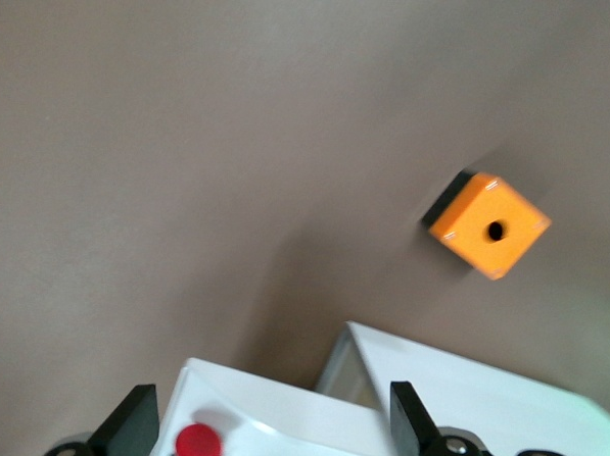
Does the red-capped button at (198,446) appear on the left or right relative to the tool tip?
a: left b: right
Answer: a
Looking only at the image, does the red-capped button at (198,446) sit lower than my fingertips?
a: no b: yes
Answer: b
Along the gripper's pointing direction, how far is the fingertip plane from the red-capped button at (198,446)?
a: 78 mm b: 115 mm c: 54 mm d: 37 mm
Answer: b
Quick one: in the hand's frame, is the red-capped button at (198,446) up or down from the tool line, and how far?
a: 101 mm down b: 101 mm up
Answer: a
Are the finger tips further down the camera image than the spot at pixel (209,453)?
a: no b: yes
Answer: a
